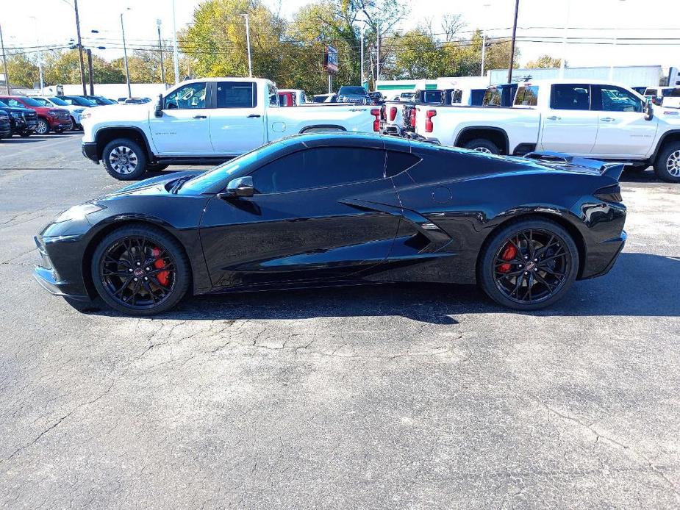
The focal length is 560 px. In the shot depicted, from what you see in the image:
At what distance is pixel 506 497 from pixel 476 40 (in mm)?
84053

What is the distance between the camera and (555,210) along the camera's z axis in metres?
4.37

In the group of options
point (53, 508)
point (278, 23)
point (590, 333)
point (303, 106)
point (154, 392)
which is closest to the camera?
point (53, 508)

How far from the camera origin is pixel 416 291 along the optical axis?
4902 millimetres

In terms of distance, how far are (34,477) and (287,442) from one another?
3.83 feet

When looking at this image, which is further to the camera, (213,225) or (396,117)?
(396,117)

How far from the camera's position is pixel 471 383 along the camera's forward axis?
3.37 meters

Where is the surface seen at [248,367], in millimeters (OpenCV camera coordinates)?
(-587, 721, 3578)

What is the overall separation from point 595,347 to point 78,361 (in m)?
3.47

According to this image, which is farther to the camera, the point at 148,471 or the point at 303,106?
the point at 303,106

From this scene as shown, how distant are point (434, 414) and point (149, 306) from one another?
2.44 m

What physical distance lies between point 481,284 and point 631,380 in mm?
1367

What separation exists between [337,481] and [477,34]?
83.5 m

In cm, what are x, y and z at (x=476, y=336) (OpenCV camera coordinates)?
(98, 59, 400)

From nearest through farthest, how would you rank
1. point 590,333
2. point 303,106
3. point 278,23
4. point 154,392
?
point 154,392, point 590,333, point 303,106, point 278,23

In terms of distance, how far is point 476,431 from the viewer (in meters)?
2.89

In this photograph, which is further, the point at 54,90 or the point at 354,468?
the point at 54,90

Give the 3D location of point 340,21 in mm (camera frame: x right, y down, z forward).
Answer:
(0, -28046, 67250)

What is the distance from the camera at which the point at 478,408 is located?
309cm

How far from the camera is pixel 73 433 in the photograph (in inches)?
114

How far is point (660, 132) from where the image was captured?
36.0 feet

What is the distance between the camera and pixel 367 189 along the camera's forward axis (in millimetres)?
4340

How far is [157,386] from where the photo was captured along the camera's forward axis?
3354mm
